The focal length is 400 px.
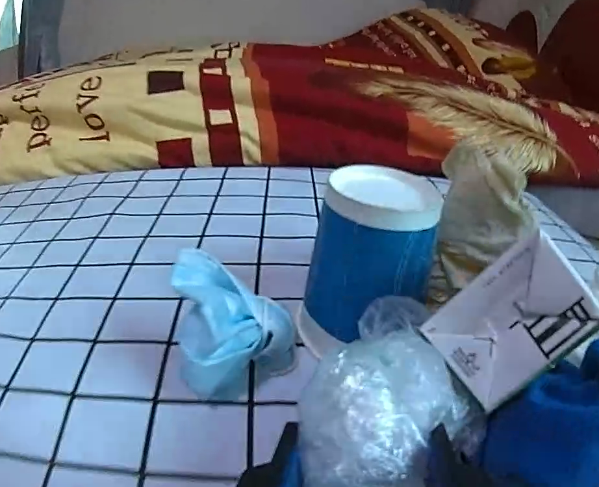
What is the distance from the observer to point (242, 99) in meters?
0.448

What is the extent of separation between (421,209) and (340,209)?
3.4cm

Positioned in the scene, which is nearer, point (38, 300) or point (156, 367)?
point (156, 367)

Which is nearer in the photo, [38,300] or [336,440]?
[336,440]

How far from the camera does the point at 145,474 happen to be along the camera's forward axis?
13.1 centimetres

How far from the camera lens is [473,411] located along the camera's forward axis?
0.365 ft

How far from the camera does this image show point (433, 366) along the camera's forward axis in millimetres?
114

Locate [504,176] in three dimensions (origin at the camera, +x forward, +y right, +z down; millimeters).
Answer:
(171, 95, -36)

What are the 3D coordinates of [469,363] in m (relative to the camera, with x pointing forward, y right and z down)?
(0.112, 0.053, 0.036)

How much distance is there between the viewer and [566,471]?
0.299ft

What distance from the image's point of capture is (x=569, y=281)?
0.320 ft

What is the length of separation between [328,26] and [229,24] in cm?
45.1

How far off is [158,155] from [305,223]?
0.756ft

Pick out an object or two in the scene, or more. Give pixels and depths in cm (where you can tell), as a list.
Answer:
- checked tablecloth [17,385]
- crumpled pale blue face mask [228,326]: 15.1 cm

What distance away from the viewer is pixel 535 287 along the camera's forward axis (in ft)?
0.340

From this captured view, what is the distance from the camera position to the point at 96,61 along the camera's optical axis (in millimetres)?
1269

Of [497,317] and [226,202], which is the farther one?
[226,202]

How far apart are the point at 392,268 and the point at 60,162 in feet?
1.461
